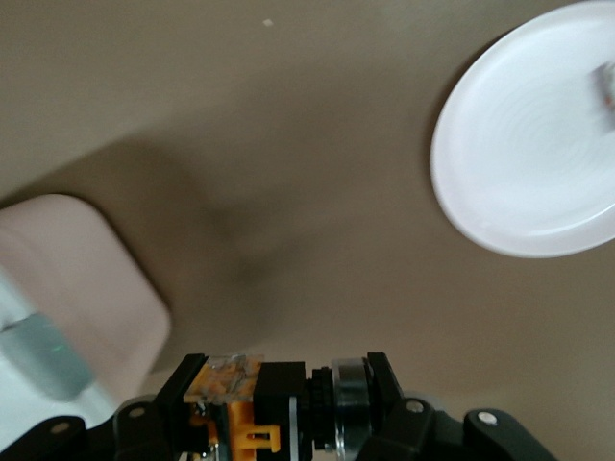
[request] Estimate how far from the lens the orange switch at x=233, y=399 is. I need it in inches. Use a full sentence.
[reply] Looking through the camera, the orange switch at x=233, y=399 is about 5 inches away.
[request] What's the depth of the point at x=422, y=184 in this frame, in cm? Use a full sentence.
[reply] The point at x=422, y=184 sits 32 centimeters from the camera.
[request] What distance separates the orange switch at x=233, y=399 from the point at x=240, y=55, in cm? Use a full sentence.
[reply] The straight-line distance between the orange switch at x=233, y=399 and the point at x=240, y=55 is 26 centimeters.
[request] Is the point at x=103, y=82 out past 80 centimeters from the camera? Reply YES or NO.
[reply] NO
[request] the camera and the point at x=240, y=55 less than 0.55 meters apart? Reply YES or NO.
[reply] YES
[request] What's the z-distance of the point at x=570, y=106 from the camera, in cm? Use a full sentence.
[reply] The z-distance from the camera to the point at x=570, y=106 is 27 centimeters.
